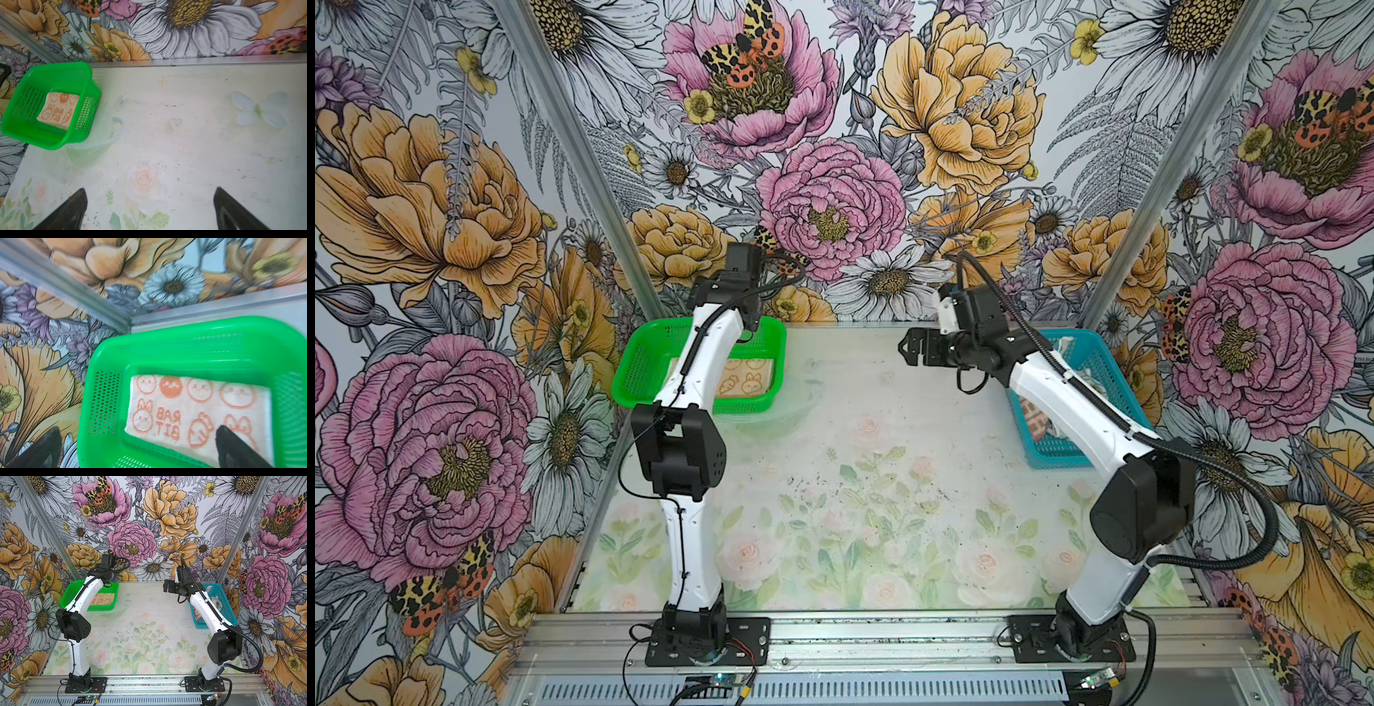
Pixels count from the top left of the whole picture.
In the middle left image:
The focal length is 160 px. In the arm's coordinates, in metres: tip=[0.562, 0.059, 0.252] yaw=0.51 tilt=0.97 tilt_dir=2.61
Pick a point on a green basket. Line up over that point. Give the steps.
Green basket: pixel (212, 347)
Going straight down, the gripper lands at: (215, 415)
Error right in the image ≈ 0.016 m
Error up in the image ≈ 0.104 m
Image right, in the arm's axes = (cos(yaw), sin(yaw)) = (cos(0.51), sin(0.51)) = (0.873, 0.488)
Image up, in the arm's axes = (-sin(yaw), cos(yaw)) = (-0.488, 0.873)
Move = error right * image right + error up * image up = 0.016 * (0.873, 0.488) + 0.104 * (-0.488, 0.873) = (-0.037, 0.099) m
Target = tip + move = (0.562, 0.059) + (-0.037, 0.099) = (0.525, 0.158) m
Length of the move = sqrt((-0.037)^2 + 0.099^2) = 0.106 m
Already lined up (within 0.02 m)? 0.106 >= 0.02, so no
